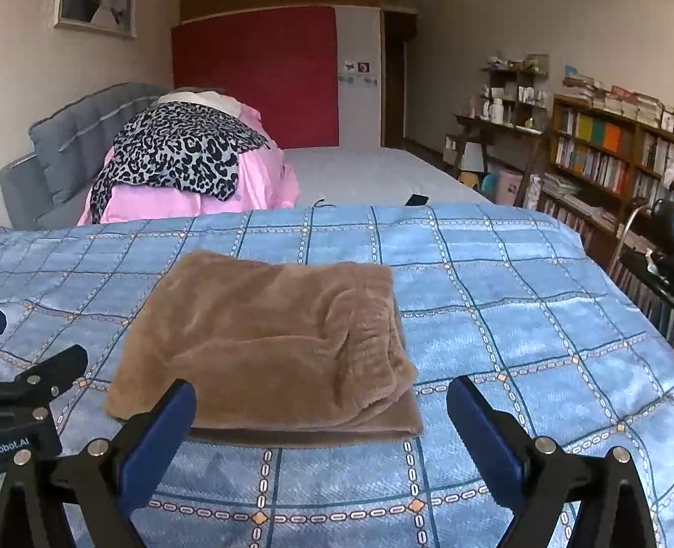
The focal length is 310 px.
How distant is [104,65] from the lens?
1.372 metres

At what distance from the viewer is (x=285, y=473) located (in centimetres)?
23.0

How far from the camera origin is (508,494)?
5.9 centimetres

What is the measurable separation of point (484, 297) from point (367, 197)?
3.333 feet

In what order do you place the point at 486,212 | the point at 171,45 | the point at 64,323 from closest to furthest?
the point at 64,323
the point at 486,212
the point at 171,45

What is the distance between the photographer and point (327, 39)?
2644 mm

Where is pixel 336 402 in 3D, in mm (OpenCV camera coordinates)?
(0, 100, 230)

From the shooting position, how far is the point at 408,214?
2.124ft

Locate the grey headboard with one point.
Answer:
(71, 132)

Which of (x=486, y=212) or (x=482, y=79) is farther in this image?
(x=482, y=79)

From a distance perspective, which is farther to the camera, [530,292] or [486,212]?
[486,212]

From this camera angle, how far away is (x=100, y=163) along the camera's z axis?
1230 millimetres

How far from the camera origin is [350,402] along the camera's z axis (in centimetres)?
22.7

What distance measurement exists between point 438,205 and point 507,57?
296.9 centimetres

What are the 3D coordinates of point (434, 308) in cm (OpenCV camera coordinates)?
(14.0, 4.7, 43.1)

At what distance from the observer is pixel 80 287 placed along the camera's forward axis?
451 mm

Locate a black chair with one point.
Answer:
(671, 255)

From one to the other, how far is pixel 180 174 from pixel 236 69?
263.4cm

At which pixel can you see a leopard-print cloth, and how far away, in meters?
(183, 158), 0.900 meters

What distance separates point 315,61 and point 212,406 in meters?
3.458
